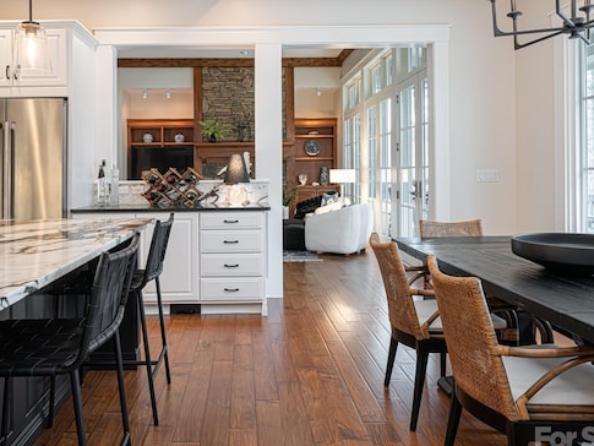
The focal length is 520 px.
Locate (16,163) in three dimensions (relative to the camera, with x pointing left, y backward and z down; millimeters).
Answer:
(2154, -3880, -456)

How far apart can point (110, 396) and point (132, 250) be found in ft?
4.35

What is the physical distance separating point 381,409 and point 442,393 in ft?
1.29

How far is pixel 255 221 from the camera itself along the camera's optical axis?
14.1 ft

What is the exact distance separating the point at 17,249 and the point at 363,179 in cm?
793

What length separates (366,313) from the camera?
4.36 meters

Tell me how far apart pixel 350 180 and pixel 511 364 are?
775 centimetres

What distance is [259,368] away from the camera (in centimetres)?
308

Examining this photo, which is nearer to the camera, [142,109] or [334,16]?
[334,16]

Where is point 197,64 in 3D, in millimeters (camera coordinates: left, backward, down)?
(1869, -9626, -2988)

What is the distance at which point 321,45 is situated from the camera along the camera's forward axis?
190 inches

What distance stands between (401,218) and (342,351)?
3620 mm

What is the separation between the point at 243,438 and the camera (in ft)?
7.32

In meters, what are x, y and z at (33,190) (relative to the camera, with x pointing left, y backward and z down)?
(2.03, -3.92, -0.25)

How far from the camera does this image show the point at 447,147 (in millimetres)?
4828

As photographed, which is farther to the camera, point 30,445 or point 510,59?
point 510,59

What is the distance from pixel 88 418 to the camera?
2.39 metres

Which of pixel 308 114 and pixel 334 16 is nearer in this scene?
pixel 334 16

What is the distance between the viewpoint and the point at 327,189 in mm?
11024

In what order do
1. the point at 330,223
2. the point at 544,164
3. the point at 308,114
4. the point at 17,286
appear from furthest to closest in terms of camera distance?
the point at 308,114
the point at 330,223
the point at 544,164
the point at 17,286

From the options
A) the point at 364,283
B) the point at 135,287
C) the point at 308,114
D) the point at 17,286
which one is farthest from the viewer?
the point at 308,114

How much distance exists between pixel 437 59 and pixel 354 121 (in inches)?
196

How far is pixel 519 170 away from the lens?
479 centimetres
